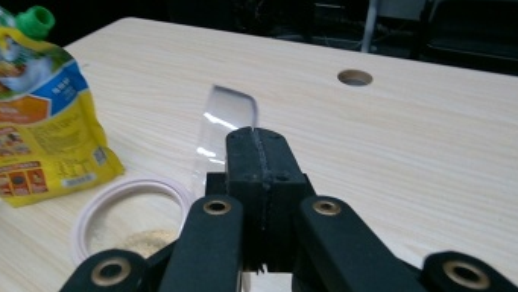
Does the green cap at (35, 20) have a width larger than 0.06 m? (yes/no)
no
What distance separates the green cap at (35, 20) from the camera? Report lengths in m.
0.237 m
